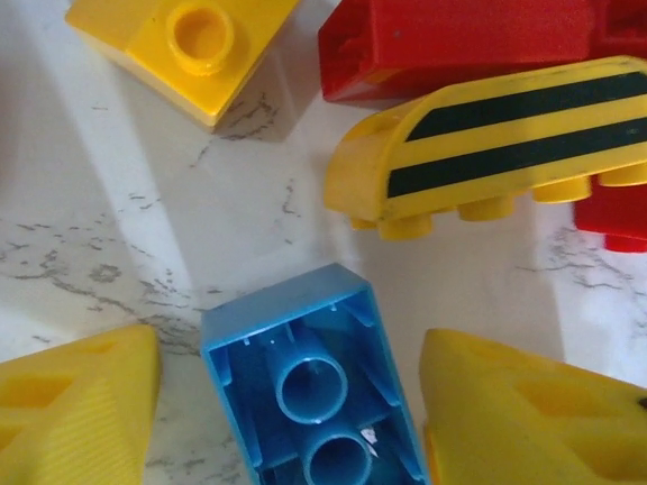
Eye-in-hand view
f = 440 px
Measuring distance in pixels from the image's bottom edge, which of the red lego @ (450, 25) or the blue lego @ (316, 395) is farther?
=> the red lego
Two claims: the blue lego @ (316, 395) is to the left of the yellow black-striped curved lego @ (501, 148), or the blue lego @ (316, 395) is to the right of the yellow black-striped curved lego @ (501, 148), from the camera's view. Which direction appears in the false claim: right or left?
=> right
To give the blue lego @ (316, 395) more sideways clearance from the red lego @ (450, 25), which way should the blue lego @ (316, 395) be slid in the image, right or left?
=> left
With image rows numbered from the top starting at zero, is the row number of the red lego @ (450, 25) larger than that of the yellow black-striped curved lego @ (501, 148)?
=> no
